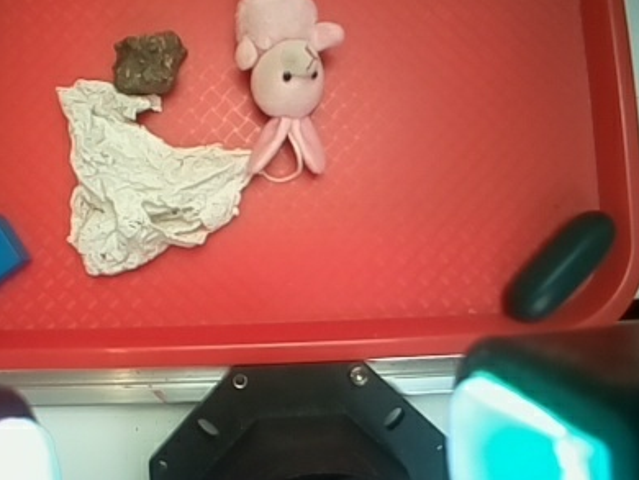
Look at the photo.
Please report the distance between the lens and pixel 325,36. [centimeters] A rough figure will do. The camera sees pixel 325,36 at a depth of 27 cm.
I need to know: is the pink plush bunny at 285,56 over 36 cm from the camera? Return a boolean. false
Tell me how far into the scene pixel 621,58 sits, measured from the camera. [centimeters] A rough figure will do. The camera is separated from pixel 621,58 by 31 cm.
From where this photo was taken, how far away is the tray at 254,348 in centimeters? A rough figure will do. The tray at 254,348 sits 28 cm from the camera.
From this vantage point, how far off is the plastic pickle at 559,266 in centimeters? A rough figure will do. Measured from the camera, the plastic pickle at 559,266 is 30 cm away.
